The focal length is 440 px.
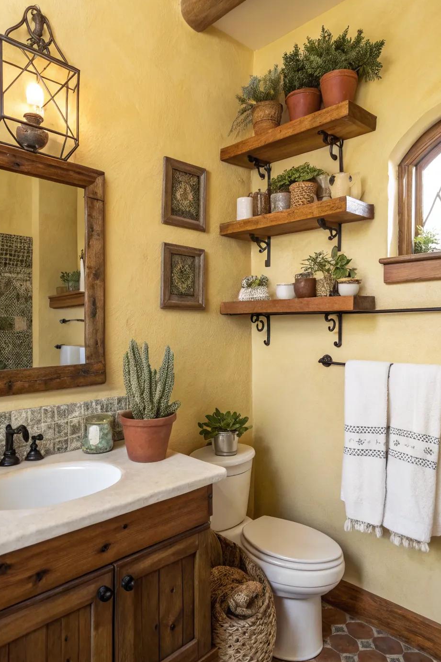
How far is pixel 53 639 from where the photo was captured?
102cm

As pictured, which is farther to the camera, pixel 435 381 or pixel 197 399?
pixel 197 399

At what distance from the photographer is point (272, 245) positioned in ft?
7.34

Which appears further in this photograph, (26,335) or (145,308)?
(145,308)

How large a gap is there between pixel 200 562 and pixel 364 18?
2202 millimetres

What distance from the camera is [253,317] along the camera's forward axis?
7.53 feet

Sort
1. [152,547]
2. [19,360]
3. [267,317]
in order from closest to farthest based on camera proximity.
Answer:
1. [152,547]
2. [19,360]
3. [267,317]

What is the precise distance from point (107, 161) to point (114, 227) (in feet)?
0.82

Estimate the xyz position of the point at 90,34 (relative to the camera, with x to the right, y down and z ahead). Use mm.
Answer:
(-486, -1107, 1645)

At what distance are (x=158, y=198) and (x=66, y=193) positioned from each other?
0.42 metres

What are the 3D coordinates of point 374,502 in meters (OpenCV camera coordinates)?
(0.59, 0.66, 1.66)

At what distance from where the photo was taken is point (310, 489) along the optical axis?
2.06 metres

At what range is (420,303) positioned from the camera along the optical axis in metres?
1.67

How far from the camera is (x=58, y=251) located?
1.54 metres

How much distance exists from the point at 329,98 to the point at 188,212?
75cm

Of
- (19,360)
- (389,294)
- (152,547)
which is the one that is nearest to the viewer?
(152,547)

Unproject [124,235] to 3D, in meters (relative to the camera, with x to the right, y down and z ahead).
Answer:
(-0.38, -0.38, 1.75)

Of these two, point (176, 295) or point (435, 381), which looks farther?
point (176, 295)

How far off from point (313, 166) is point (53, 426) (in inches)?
62.8

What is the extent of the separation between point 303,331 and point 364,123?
92cm

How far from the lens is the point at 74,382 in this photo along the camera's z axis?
1575mm

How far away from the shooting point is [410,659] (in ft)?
5.24

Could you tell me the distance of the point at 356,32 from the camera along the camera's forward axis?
1.88 m
